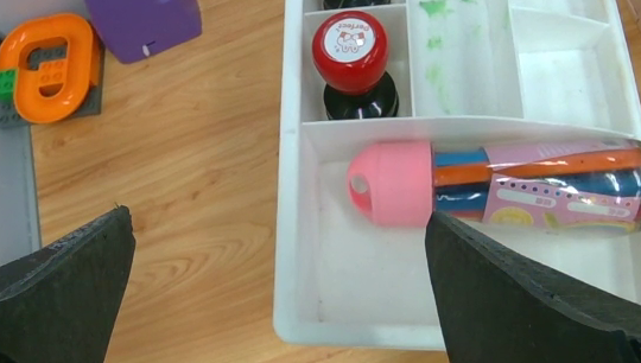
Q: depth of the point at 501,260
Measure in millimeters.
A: 109
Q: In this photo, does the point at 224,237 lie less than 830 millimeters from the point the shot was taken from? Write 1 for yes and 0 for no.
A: 1
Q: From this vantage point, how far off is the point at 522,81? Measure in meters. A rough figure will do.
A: 0.29
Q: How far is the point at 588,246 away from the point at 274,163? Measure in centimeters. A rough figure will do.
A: 32
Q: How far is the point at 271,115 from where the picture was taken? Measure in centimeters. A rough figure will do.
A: 54
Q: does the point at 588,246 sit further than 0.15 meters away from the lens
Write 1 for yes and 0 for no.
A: 1
